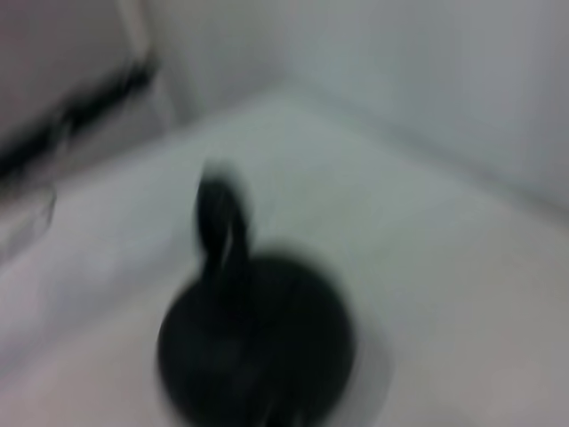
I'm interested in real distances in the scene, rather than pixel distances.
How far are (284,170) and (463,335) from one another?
0.358 meters

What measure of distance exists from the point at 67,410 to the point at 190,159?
1.459 feet

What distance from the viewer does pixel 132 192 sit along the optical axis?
76.7cm

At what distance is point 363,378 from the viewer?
37.3 cm

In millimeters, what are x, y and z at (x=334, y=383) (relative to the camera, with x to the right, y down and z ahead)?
(30, 115, 367)

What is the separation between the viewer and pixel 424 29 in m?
0.553

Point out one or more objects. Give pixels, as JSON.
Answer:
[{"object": "pale wall", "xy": [400, 81]}, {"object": "teapot", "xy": [257, 347]}]

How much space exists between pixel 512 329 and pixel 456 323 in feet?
0.122

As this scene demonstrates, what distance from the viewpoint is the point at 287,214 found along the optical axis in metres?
0.586

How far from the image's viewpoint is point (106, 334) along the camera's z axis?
0.500 metres

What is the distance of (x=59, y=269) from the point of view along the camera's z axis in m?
0.635

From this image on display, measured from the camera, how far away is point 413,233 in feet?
1.622

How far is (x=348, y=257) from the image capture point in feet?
1.613

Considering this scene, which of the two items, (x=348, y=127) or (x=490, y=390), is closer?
(x=490, y=390)

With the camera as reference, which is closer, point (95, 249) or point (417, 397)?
point (417, 397)

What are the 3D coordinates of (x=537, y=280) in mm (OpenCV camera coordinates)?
(186, 50, 410)

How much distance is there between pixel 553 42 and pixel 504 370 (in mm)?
267
